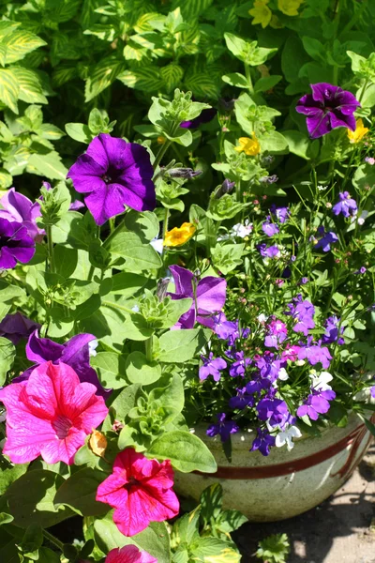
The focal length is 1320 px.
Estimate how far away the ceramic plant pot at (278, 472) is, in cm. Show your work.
Opposite edges: (175, 473), (363, 456)
True size ≈ 16.8 cm
Size in pixels = √((363 − 175)² + (473 − 456)²) = 189 px
Depth = focal length × true size / size in pixels = 1320 × 16.8 / 189 = 117.3 cm
